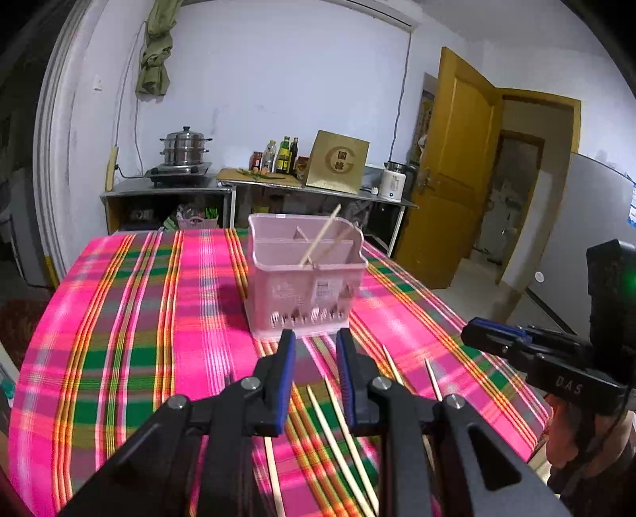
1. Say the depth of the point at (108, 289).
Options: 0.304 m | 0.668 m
0.304 m
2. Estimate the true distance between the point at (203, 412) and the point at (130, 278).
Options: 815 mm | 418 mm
418 mm
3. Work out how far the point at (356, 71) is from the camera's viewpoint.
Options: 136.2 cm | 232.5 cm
136.2 cm
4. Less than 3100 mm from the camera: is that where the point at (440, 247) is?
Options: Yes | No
Yes
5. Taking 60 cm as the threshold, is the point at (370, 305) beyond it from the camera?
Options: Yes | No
No
